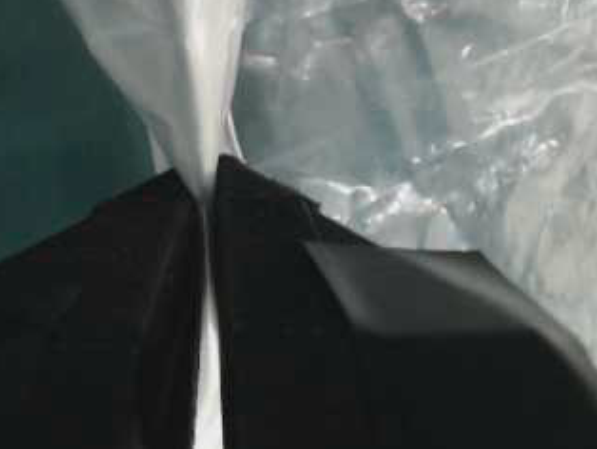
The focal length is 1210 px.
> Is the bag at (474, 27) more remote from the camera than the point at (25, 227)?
yes
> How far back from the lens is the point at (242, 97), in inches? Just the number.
7.2
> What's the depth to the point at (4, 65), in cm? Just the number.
14.1
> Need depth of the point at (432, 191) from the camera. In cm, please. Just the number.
19.8
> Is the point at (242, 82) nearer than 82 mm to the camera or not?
no
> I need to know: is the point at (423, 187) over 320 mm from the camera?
no
